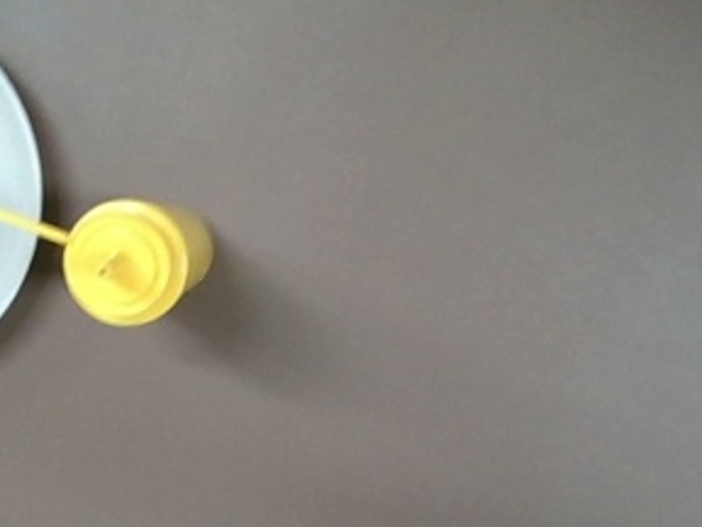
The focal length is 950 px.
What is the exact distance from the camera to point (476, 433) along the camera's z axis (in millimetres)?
507

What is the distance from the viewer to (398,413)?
50.3 centimetres

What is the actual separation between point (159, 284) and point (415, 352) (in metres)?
0.191

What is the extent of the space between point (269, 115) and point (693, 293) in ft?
0.782

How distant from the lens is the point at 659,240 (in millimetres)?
511

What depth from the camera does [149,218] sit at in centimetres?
35.6

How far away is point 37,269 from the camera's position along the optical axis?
1.608 feet

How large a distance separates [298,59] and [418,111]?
0.066m

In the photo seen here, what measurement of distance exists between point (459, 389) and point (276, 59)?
19.5 centimetres

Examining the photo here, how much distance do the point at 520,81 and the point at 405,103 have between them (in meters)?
0.059

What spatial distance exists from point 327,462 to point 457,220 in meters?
0.144

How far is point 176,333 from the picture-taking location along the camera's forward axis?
495 millimetres

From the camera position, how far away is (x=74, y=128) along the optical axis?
48.9 cm

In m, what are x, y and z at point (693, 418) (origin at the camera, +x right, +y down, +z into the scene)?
(0.180, 0.083, 0.515)

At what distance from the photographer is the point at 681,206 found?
0.511 m

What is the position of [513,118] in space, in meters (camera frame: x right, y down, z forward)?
(0.081, -0.072, 0.504)

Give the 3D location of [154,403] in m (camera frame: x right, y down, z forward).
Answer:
(-0.106, 0.075, 0.496)

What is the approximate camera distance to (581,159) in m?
0.507
